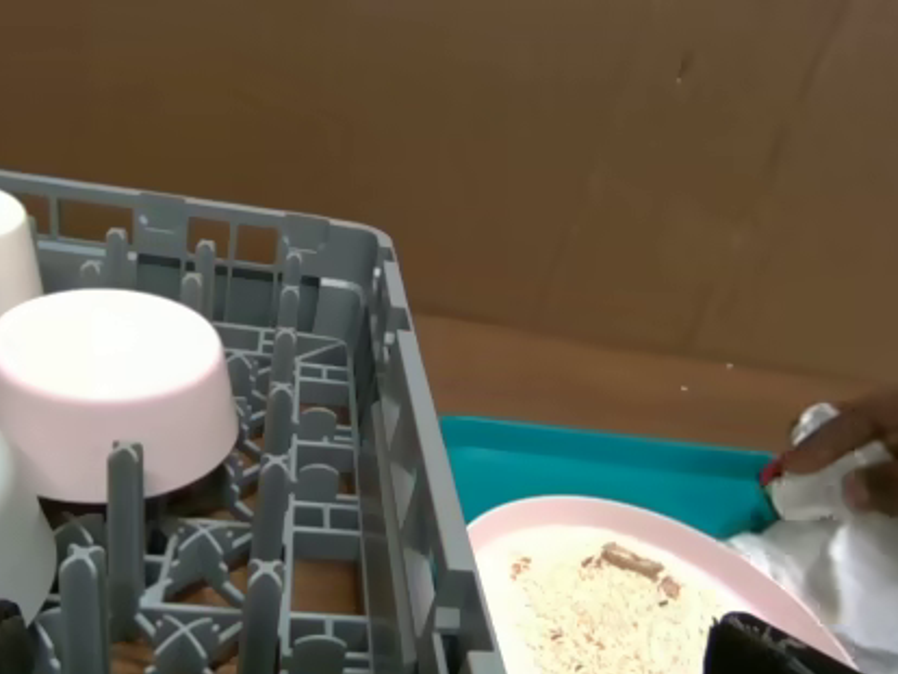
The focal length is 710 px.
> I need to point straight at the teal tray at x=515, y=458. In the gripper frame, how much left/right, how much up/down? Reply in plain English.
The sideways and vertical offset from the gripper's axis to the teal tray at x=515, y=458 is 92 millimeters to the right and 162 millimeters down.
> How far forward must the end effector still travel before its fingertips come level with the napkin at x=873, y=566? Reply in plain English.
The axial distance from the jaws to the napkin at x=873, y=566 is 190 millimeters.
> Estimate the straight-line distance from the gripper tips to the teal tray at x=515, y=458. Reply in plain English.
The straight-line distance between the gripper tips and the teal tray is 363 millimeters.
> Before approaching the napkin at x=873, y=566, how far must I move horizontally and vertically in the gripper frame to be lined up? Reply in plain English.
The alignment correction needed for the napkin at x=873, y=566 in the tool frame is 239 millimeters to the right and 148 millimeters down.
